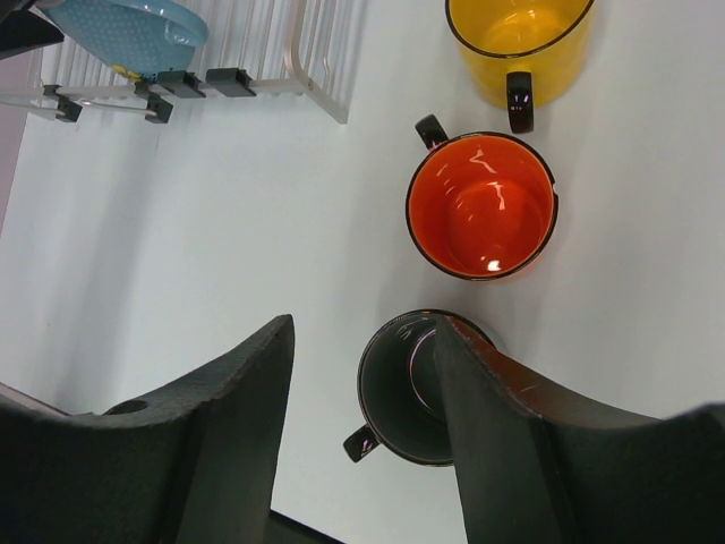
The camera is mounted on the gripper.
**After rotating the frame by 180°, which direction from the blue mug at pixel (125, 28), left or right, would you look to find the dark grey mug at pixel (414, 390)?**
left

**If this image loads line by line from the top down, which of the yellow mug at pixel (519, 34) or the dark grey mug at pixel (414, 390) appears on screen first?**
the yellow mug

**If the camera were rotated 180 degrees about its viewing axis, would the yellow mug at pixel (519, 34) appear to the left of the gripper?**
yes

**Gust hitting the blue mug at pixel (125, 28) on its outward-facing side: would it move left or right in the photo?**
right

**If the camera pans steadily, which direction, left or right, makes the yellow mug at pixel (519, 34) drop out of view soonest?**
left

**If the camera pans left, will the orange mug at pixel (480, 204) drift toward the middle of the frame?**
no

